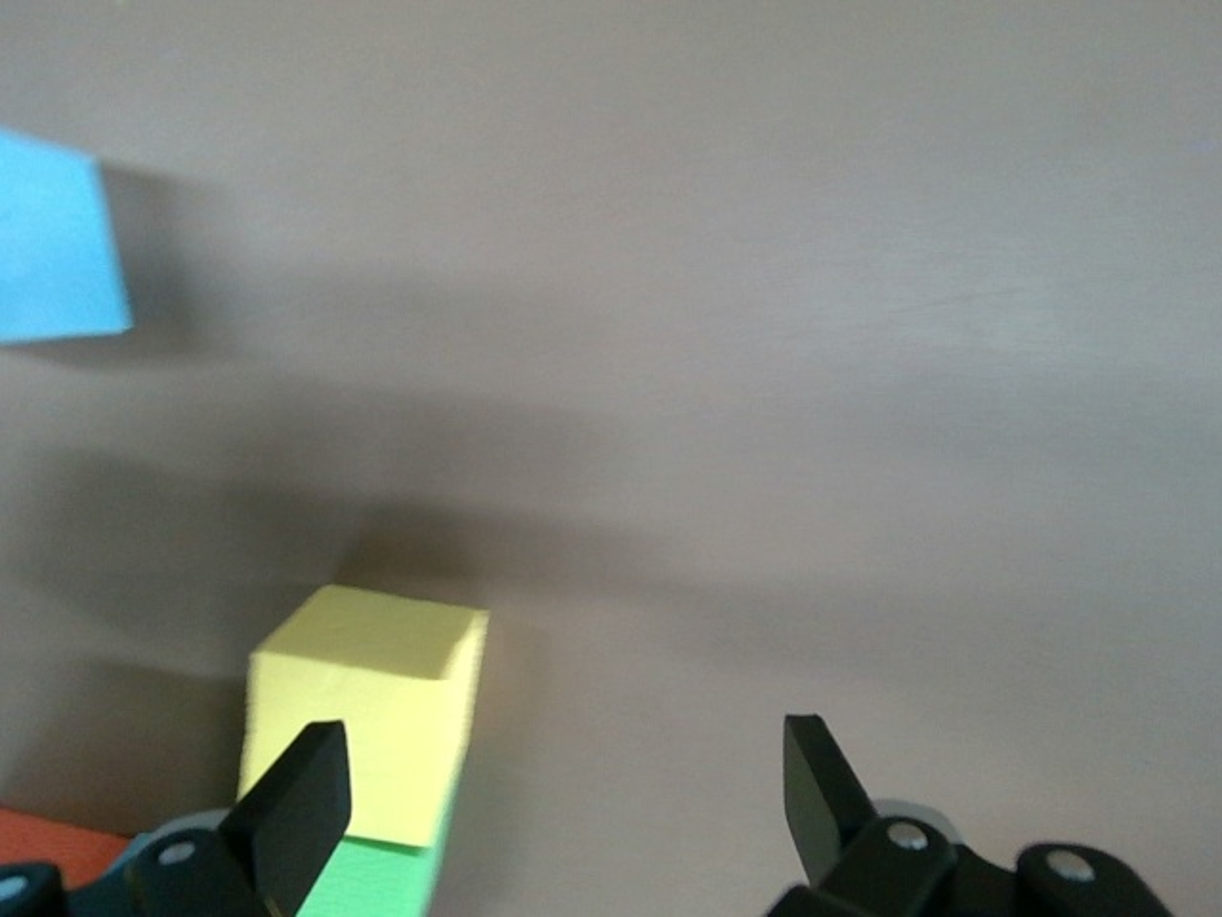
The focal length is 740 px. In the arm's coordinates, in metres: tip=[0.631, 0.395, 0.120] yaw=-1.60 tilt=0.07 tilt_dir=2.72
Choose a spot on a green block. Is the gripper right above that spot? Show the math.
Green block: pixel (371, 877)
Spot straight below the gripper: (592, 561)
Gap right in the picture ≈ -0.071 m
Gap up in the picture ≈ -0.087 m
Picture right, in the arm's axes = (cos(yaw), sin(yaw)) = (cos(-1.60), sin(-1.60)) = (-0.029, -1.000)
Picture up, in the arm's axes = (-sin(yaw), cos(yaw)) = (1.000, -0.029)
Move = gap right × picture right + gap up × picture up = -0.071 × (-0.029, -1.000) + (-0.087) × (1.000, -0.029) = (-0.085, 0.074) m
New position = tip + move = (0.631, 0.395) + (-0.085, 0.074) = (0.546, 0.469) m
Length of the move = √((-0.085)² + 0.074²) = 0.113 m
Lined up (within 0.02 m)? 0.113 ≥ 0.02, so no
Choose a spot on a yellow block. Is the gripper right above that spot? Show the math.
Yellow block: pixel (371, 660)
Spot straight below the gripper: (592, 561)
Gap right in the picture ≈ -0.069 m
Gap up in the picture ≈ -0.014 m
Picture right, in the arm's axes = (cos(yaw), sin(yaw)) = (cos(-1.60), sin(-1.60)) = (-0.029, -1.000)
Picture up, in the arm's axes = (-sin(yaw), cos(yaw)) = (1.000, -0.029)
Move = gap right × picture right + gap up × picture up = -0.069 × (-0.029, -1.000) + (-0.014) × (1.000, -0.029) = (-0.012, 0.069) m
New position = tip + move = (0.631, 0.395) + (-0.012, 0.069) = (0.619, 0.464) m
Length of the move = √((-0.012)² + 0.069²) = 0.070 m
Lined up (within 0.02 m)? 0.070 ≥ 0.02, so no
